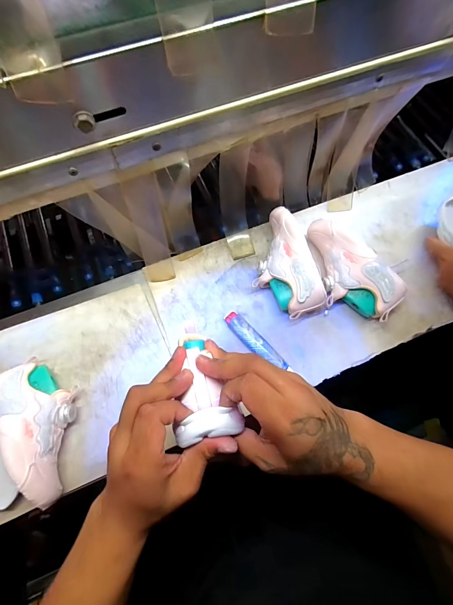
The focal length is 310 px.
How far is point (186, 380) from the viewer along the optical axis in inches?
11.38

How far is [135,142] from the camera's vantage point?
1.166 ft

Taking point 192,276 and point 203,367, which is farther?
point 192,276

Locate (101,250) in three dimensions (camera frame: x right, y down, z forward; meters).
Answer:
(-0.249, -0.104, 0.626)

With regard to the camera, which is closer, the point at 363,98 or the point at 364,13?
the point at 363,98

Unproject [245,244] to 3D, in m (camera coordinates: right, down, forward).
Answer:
(0.035, -0.105, 0.571)

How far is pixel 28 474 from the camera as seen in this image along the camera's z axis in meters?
0.377

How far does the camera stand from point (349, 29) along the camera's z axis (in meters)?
0.590

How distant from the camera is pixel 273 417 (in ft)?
0.834

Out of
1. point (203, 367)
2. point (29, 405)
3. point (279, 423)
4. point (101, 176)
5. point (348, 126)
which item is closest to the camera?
point (279, 423)

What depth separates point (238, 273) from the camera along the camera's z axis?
55.1 cm

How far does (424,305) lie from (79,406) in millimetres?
568

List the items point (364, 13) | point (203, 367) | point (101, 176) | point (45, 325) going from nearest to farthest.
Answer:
point (203, 367), point (101, 176), point (45, 325), point (364, 13)

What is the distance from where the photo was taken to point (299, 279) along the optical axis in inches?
18.91

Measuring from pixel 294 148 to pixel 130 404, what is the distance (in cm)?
47.7

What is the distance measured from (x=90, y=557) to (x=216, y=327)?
0.320m

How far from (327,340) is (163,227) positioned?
0.314 meters

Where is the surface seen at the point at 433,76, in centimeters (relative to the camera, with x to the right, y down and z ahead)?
(29.7, -32.4, 45.2)

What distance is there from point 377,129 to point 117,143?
0.424 metres

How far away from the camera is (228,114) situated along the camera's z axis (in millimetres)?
370

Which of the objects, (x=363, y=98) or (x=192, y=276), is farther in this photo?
(x=192, y=276)

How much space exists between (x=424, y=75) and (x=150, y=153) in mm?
401

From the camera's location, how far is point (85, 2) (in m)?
0.304
